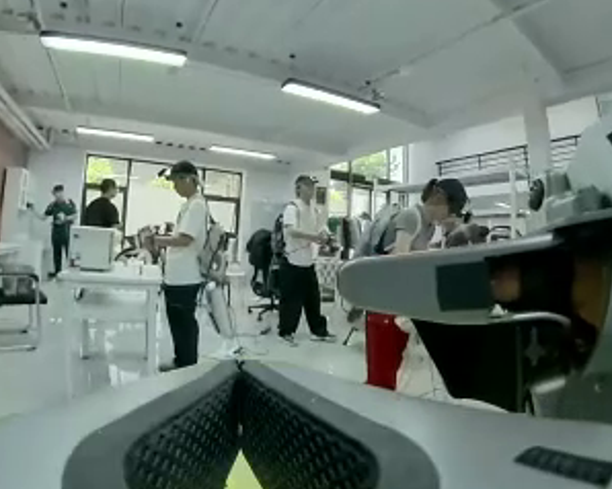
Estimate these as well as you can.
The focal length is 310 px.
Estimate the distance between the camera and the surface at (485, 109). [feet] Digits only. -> 12.6
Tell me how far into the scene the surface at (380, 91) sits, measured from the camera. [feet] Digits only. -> 12.2
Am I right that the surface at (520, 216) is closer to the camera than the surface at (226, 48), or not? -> No
